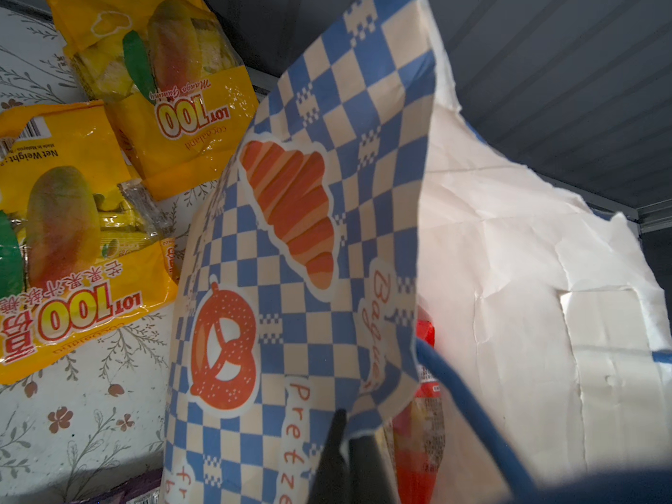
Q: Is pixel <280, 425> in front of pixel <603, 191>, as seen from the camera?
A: Yes
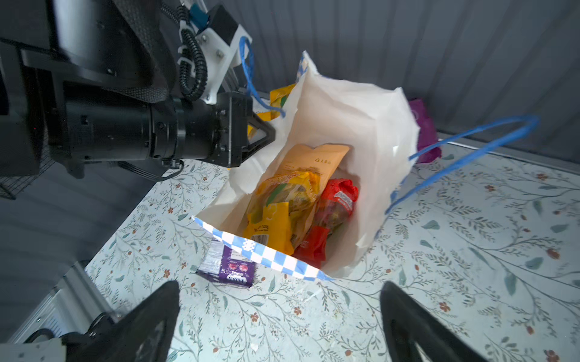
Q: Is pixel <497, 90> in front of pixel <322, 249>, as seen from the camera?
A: No
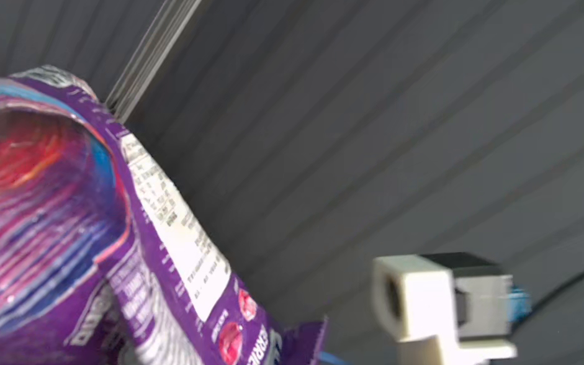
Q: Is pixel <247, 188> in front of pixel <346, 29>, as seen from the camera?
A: No
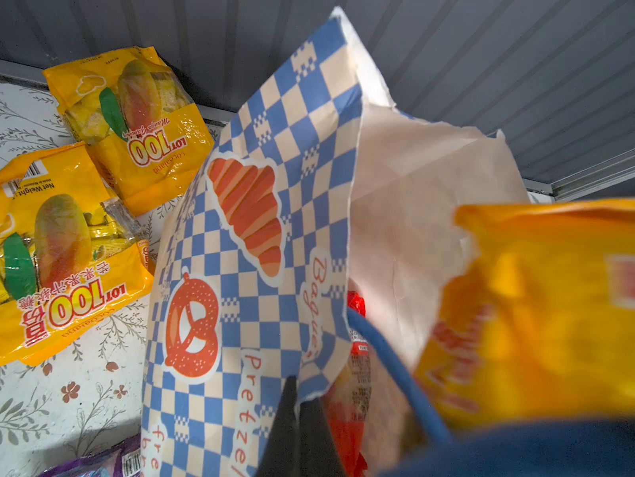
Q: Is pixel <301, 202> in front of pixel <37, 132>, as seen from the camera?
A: Yes
